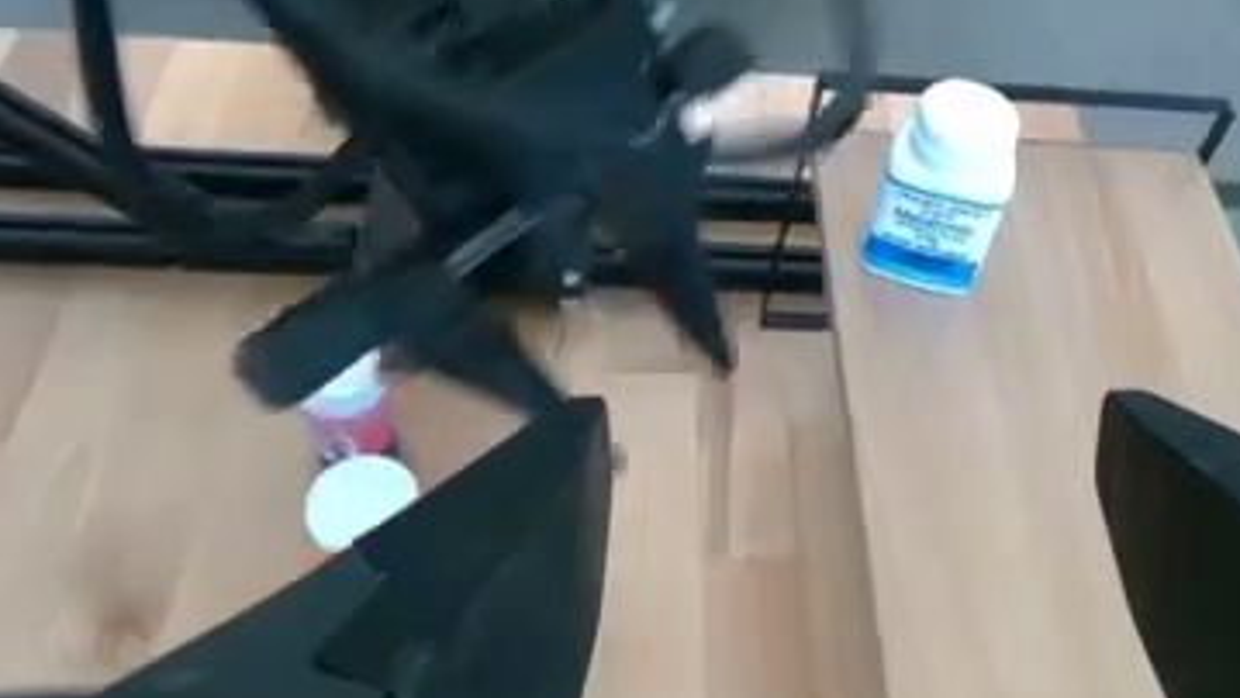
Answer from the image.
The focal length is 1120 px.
- Find the true width of the white bottle at x=955, y=153. Reply in plain English.
- 4.7 centimeters or so.
- Give the depth of the white bottle at x=955, y=153 relative to the camera. Reply in plain English.
- The camera is 42.3 centimeters from the white bottle at x=955, y=153.
- What's the real length of the white bottle at x=955, y=153, longest dimension? Reply in plain English.
- I'd put the white bottle at x=955, y=153 at 8.6 centimeters.
